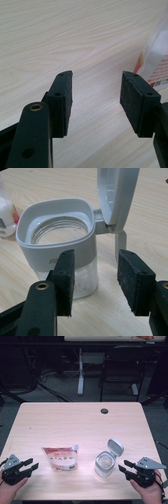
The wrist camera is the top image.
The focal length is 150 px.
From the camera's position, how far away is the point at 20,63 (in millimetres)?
219

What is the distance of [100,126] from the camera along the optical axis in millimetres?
169

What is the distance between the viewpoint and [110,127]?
6.68 inches

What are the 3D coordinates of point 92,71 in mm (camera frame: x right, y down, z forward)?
(13, -19, 220)

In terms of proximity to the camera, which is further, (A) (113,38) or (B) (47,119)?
(A) (113,38)

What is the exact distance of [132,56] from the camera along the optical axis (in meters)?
0.247

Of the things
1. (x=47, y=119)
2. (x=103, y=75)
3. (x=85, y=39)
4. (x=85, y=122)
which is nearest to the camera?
(x=47, y=119)

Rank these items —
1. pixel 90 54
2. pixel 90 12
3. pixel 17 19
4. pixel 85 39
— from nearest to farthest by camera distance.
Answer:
1. pixel 90 54
2. pixel 85 39
3. pixel 17 19
4. pixel 90 12

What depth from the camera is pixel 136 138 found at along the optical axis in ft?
0.537

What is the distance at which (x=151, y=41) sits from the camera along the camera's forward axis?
13.3 cm

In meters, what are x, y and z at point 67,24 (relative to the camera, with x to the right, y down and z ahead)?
(-0.031, -0.112, 0.287)

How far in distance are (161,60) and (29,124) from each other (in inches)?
5.02

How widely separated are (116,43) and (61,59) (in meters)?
0.103

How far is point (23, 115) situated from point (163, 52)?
0.123 metres

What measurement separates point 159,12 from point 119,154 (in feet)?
1.133

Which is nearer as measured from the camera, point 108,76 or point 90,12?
point 108,76

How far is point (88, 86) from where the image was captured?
0.203 metres

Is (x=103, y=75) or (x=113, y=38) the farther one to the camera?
(x=113, y=38)

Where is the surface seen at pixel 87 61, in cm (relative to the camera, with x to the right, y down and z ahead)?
(0.6, -3.5, 23.2)

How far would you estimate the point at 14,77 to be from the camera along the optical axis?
203mm

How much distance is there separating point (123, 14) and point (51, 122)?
0.323 meters

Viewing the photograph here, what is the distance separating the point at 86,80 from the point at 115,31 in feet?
0.440

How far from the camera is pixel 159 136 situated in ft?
0.243
